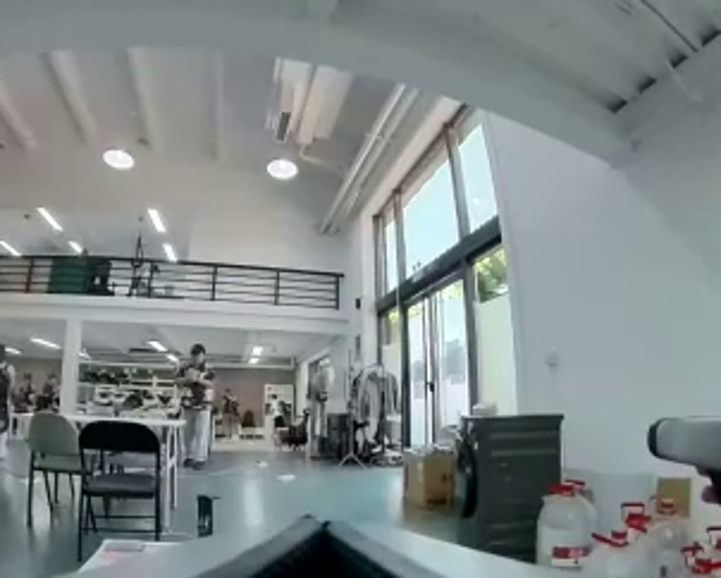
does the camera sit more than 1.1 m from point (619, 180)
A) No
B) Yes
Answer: B
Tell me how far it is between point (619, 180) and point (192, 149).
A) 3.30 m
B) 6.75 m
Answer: B
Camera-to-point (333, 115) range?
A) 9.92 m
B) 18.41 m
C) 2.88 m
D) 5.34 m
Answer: D
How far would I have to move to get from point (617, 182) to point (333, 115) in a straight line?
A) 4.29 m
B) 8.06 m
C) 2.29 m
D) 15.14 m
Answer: A
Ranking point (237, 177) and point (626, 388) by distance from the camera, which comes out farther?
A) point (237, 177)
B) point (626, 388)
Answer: A
